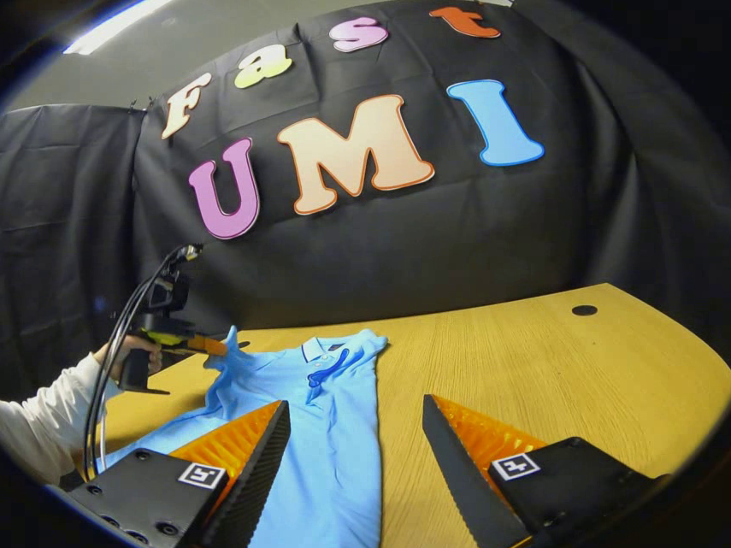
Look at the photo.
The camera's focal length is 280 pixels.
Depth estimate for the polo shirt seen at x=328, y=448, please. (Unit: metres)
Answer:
0.243 m
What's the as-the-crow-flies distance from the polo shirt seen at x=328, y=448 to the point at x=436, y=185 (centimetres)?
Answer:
60.8 cm
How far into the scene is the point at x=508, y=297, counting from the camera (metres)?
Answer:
0.597 m
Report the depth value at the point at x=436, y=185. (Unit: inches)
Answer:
23.4 in
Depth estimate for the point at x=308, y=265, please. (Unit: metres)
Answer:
0.698 m
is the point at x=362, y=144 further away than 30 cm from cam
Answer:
yep
